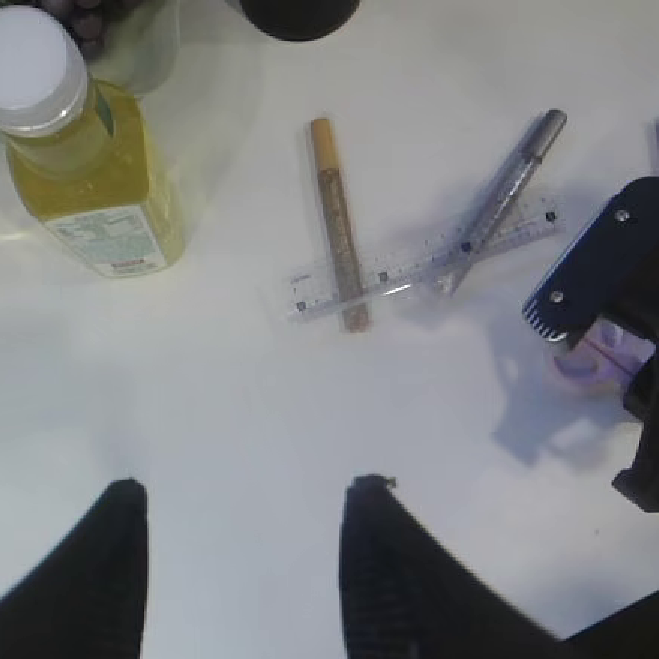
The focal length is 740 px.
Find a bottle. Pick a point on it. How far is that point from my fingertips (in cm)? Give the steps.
Where the fingertips would meet: pixel (244, 530), depth ≈ 12.0 cm
Bottle: pixel (84, 164), depth ≈ 29.3 cm
Ahead = object depth - fingertip depth = 29.3 - 12.0 = 17.3 cm
Right of the fingertips ≈ -6.0 cm
Down from the fingertips ≈ -10.0 cm
Straight-line distance = √(ahead² + right² + down²) = √(17.3² + (-6.0)² + (-10.0)²) = 20.9 cm
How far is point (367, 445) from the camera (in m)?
0.420
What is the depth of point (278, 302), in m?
0.435
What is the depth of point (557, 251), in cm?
42.7
